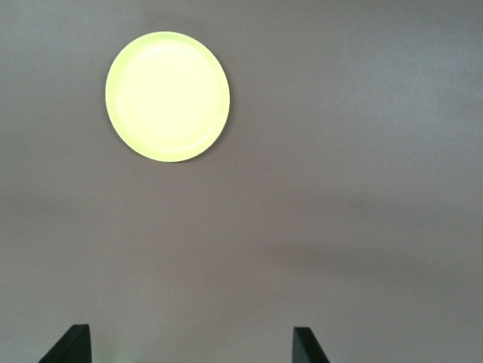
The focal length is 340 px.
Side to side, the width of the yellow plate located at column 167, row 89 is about 0.19 m.
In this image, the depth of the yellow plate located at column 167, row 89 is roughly 0.52 m.
